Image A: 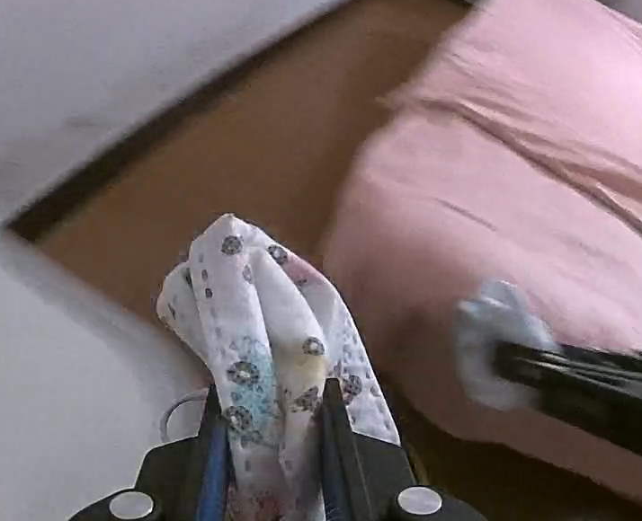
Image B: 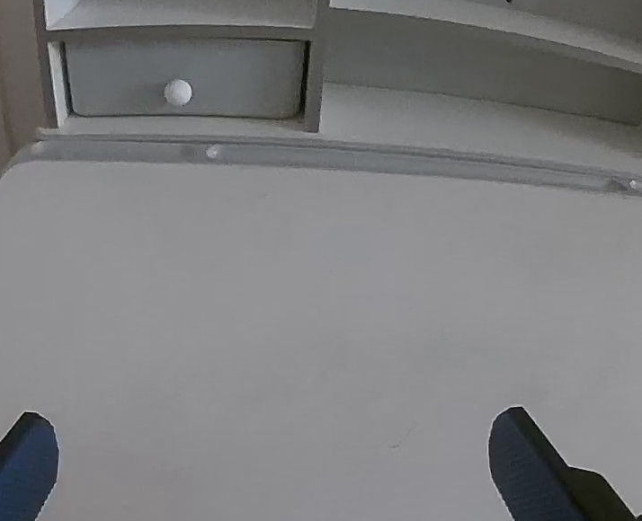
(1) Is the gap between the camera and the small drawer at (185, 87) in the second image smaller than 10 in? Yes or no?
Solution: no
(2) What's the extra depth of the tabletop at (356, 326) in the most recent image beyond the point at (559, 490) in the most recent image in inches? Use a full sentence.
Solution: The tabletop at (356, 326) in the most recent image sits deeper in the scene than the point at (559, 490) in the most recent image, by 9.3 in.
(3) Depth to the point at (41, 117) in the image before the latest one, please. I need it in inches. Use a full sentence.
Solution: The point at (41, 117) in the image before the latest one appears at a camera distance of 33.6 in.
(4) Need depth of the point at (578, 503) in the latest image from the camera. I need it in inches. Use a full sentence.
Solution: The distance from the camera to the point at (578, 503) in the latest image is 3.0 in.
